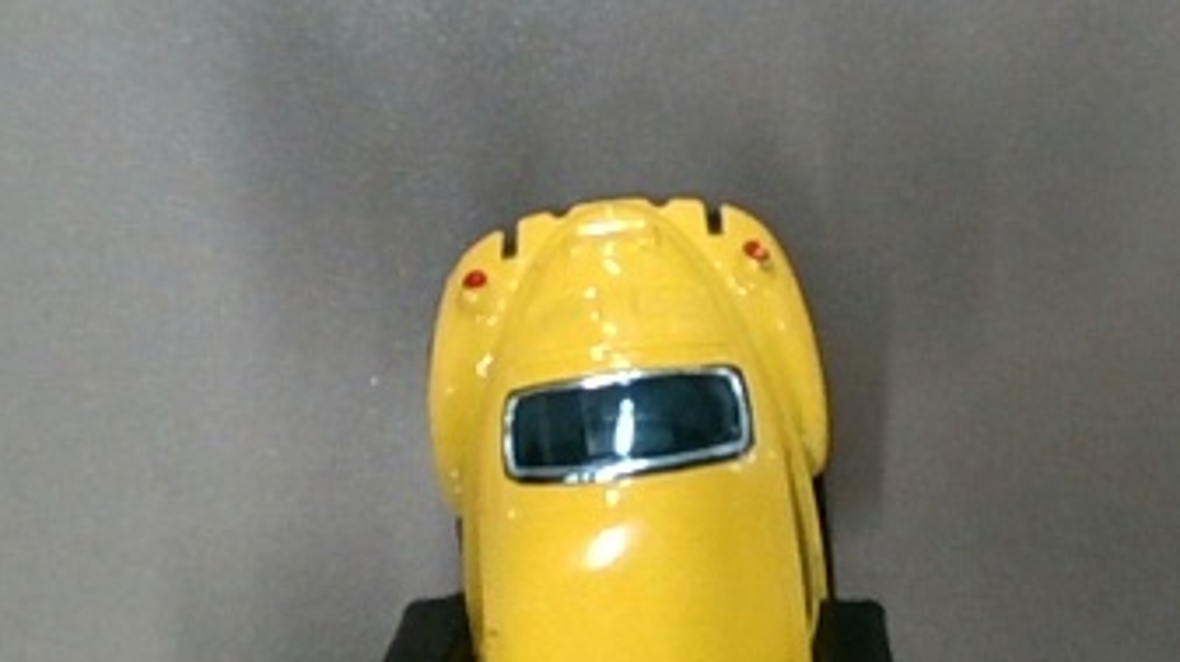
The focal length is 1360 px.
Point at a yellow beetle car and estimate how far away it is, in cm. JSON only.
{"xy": [632, 425], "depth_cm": 14.0}
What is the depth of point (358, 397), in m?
0.173
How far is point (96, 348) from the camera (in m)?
0.170
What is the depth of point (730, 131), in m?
0.172
